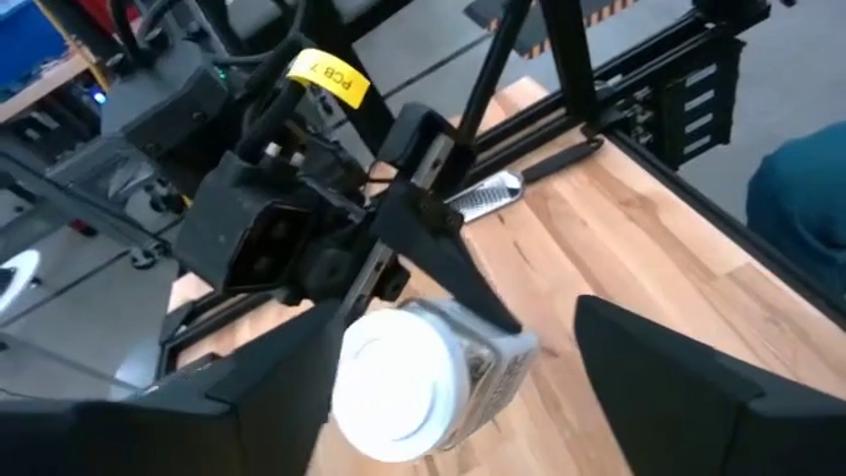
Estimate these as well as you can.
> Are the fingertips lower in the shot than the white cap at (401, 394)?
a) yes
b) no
b
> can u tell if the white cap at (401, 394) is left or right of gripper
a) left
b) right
a
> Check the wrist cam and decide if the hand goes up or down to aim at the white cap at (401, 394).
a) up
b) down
b
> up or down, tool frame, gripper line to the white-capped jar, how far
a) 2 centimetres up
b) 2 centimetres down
b
